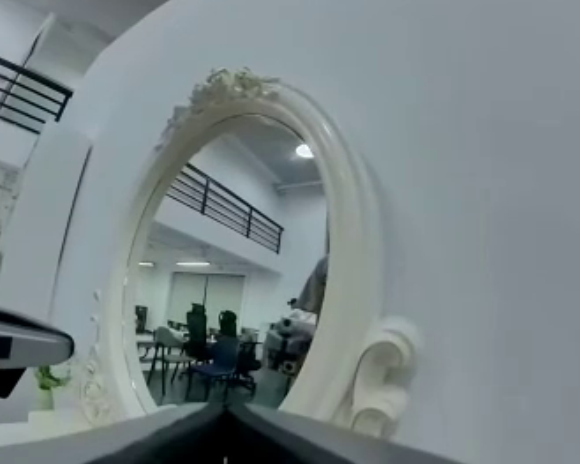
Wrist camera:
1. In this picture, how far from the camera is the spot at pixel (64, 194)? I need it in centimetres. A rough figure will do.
97 centimetres.
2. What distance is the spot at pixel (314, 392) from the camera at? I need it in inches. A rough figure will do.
10 inches.
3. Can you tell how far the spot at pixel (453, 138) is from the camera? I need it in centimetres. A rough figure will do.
29 centimetres.
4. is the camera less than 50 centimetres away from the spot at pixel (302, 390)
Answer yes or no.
Yes.
